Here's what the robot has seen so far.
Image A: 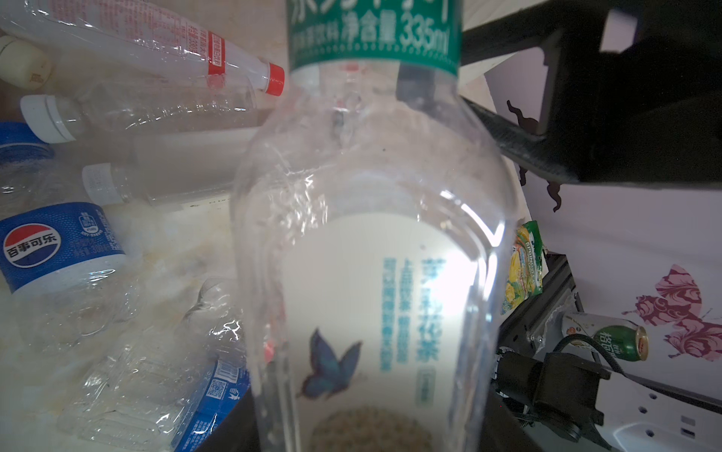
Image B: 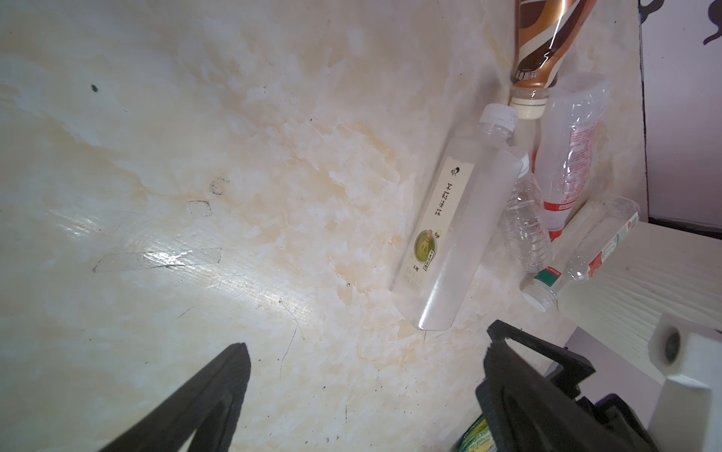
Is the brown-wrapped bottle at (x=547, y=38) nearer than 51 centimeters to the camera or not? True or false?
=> true
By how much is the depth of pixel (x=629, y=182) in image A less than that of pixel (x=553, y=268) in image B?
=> 31.9 centimeters
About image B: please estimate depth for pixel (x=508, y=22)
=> 23.9 centimeters
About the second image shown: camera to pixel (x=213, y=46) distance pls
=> 14.9 centimeters
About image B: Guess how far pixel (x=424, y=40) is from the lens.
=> 20.7 centimeters
